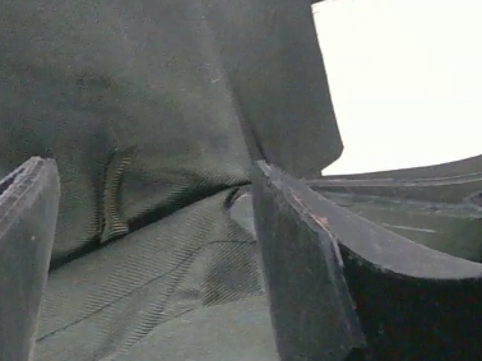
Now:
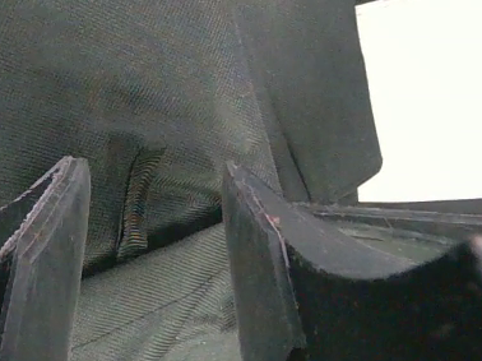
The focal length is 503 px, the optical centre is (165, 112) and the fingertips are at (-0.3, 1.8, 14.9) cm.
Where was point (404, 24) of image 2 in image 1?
[359, 19]
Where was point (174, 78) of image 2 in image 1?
[152, 71]
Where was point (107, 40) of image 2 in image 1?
[85, 37]
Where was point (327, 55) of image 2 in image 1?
[286, 49]
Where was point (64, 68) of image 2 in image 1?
[47, 64]
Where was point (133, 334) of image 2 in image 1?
[122, 310]
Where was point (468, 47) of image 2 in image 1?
[419, 38]
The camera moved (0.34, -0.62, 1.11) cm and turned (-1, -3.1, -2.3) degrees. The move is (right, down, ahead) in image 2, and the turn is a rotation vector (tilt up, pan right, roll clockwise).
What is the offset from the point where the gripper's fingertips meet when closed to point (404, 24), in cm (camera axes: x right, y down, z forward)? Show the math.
Match in image 1: (359, 19)
Lens distortion: small
With the camera's turn undone = (359, 19) rotated by (1, 3.1, 2.3) degrees = (396, 16)
Parallax in x = 396 − 404 = -8 px, too small to triangulate
Depth by eye ≈ 26.1 cm
Right of the camera = (x − centre x) × depth ÷ focal length = (404 − 165) × 26.1 ÷ 503 = 12.4 cm
Down from the camera = (y − centre y) × depth ÷ focal length = (24 − 112) × 26.1 ÷ 503 = -4.6 cm
Offset = (right, down, depth) − fingertips = (12.4, -4.6, 26.1) − (-0.3, 1.8, 14.9) = (12.7, -6.4, 11.2) cm
Is that point where the fingertips would close? no
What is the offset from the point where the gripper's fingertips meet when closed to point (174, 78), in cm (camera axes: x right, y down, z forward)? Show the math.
Match in image 1: (152, 71)
Lens distortion: small
With the camera's turn undone = (152, 71) rotated by (1, 3.1, 2.3) degrees = (181, 62)
Parallax in y = 62 − 78 = -16 px
Pixels from centre = 62 − 112 = -50 px
Depth = (focal length × move down − pixels from centre × move ahead) ÷ parallax = (503 × (-0.62) − (-50) × 1.11) ÷ (-16) = (-311.86 − (-55.5)) ÷ (-16) = -256.36 ÷ (-16) = 16.0 cm
Right of the camera = (x − centre x) × depth ÷ focal length = (174 − 165) × 16.0 ÷ 503 = 0.3 cm
Down from the camera = (y − centre y) × depth ÷ focal length = (78 − 112) × 16.0 ÷ 503 = -1.1 cm
Offset = (right, down, depth) − fingertips = (0.3, -1.1, 16.0) − (-0.3, 1.8, 14.9) = (0.6, -2.9, 1.1) cm
Is that point where the fingertips would close? no
